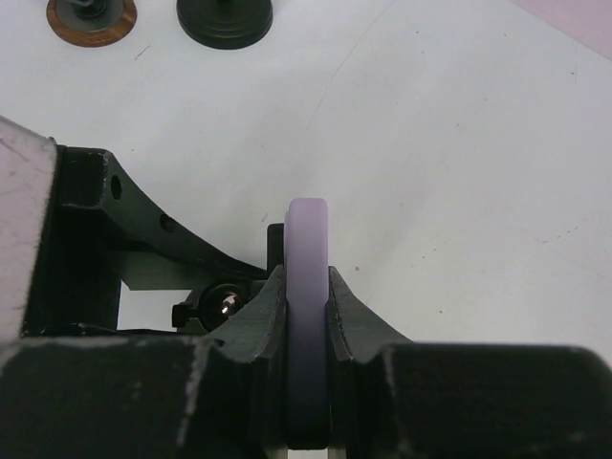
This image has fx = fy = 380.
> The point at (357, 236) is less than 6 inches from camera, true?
No
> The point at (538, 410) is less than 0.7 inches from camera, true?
No
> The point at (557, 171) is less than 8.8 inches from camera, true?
No
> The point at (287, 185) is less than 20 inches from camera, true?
Yes
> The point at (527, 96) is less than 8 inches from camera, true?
No
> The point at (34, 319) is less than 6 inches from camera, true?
Yes
